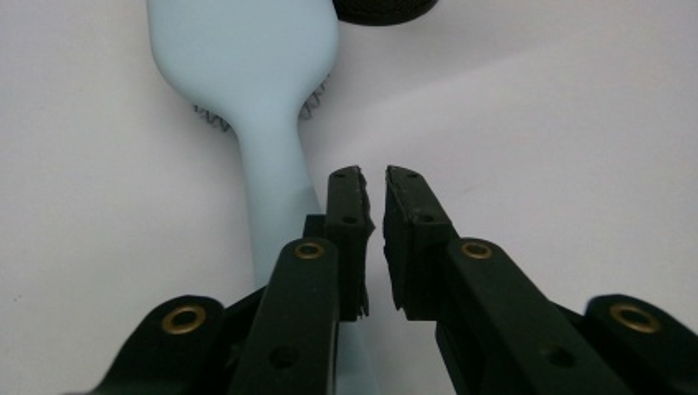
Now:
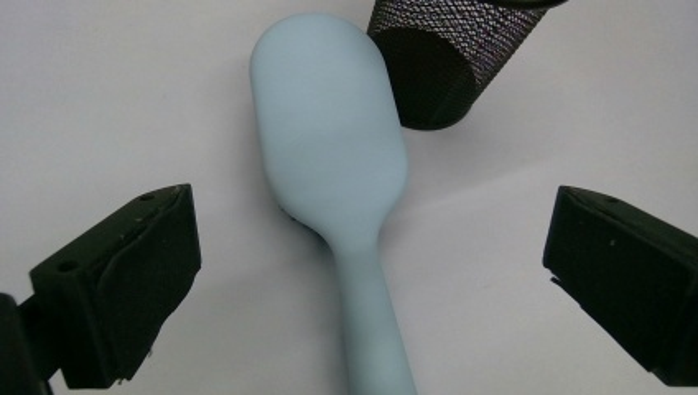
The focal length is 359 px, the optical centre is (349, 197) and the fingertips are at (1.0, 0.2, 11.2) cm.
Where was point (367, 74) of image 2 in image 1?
out of view
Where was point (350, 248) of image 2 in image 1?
[256, 126]
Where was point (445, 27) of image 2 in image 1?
out of view
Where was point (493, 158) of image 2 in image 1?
[472, 48]
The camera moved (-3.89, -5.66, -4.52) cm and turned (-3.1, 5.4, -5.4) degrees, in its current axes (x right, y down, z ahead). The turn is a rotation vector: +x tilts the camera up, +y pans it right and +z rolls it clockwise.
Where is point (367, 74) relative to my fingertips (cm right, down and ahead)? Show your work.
In image 1: out of view, so can't triangulate
Depth by eye ≈ 18.2 cm
Right of the camera = (x - centre x) × depth / focal length = (367 - 349) × 18.2 / 359 = 0.9 cm
Down from the camera = (y - centre y) × depth / focal length = (74 - 197) × 18.2 / 359 = -6.2 cm
Offset = (right, down, depth) - fingertips = (0.9, -6.2, 18.2) - (1.0, 0.2, 11.2) = (-0.1, -6.4, 7.0) cm
Between the fingers? no
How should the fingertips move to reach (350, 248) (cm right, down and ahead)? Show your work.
In image 1: (256, 126)
Lens distortion: small
With the camera's turn undone = (256, 126) rotated by (3.1, -5.4, 5.4) degrees = (226, 93)
Disparity in y = 93 - 248 = -155 px
Pixels from centre = 93 - 197 = -104 px
Depth = (focal length × move down - pixels from centre × move ahead) / disparity = (359 × (-5.66) - (-104) × (-4.52)) / (-155) = (-2031.94 - 470.08) / (-155) = -2502.02 / (-155) = 16.1 cm
Right of the camera = (x - centre x) × depth / focal length = (350 - 349) × 16.1 / 359 = 0.0 cm
Down from the camera = (y - centre y) × depth / focal length = (248 - 197) × 16.1 / 359 = 2.3 cm
Offset = (right, down, depth) - fingertips = (0.0, 2.3, 16.1) - (1.0, 0.2, 11.2) = (-1.0, 2.1, 4.9) cm
Between the fingers? no
